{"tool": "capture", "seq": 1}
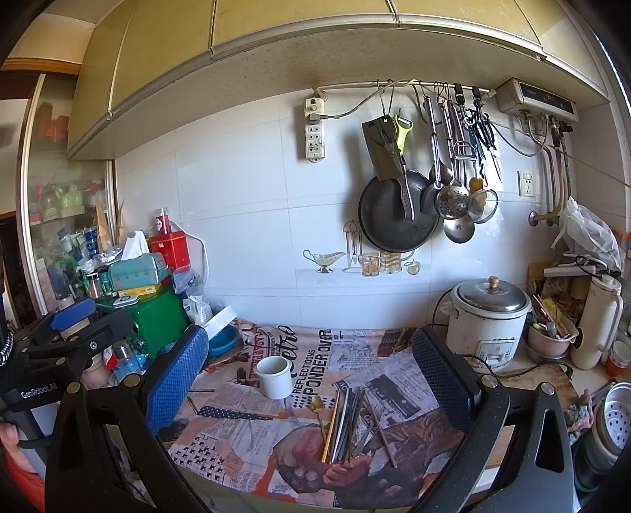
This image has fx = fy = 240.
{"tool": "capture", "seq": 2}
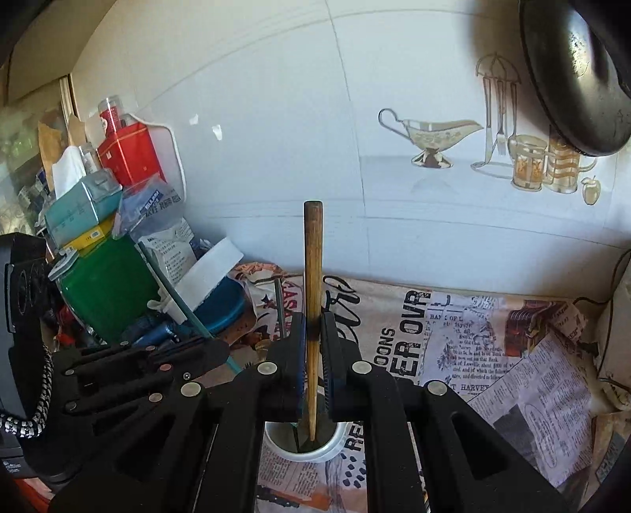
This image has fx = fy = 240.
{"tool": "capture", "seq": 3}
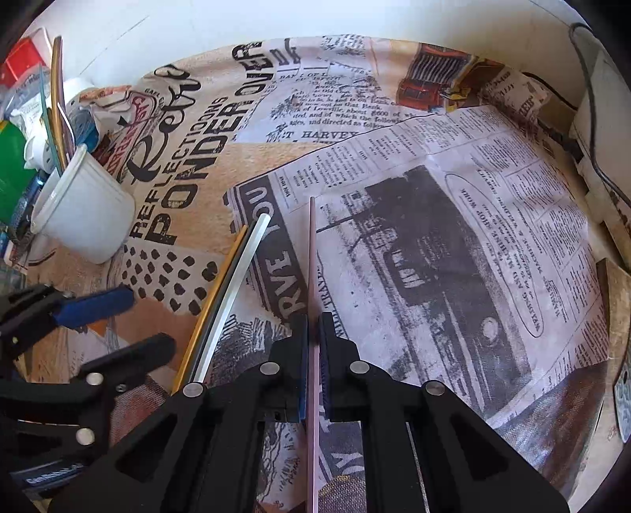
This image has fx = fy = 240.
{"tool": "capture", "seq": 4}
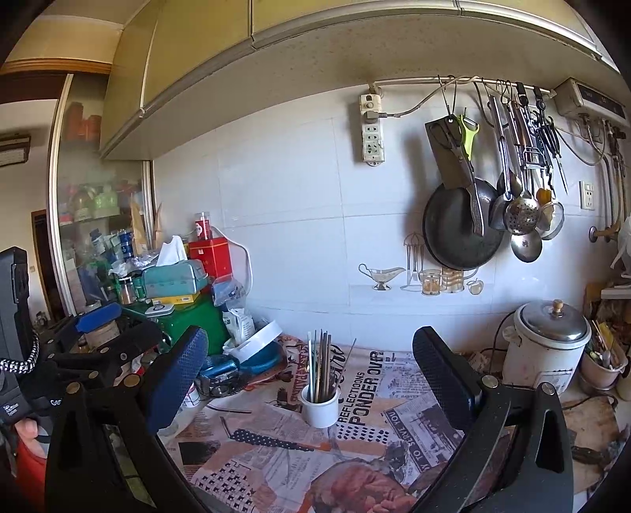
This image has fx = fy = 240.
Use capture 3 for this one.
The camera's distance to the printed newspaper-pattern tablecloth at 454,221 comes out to 139mm.
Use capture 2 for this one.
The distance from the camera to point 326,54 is 223mm.
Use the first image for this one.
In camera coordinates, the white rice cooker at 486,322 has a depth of 469mm.
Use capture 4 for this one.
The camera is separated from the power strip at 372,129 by 551mm.
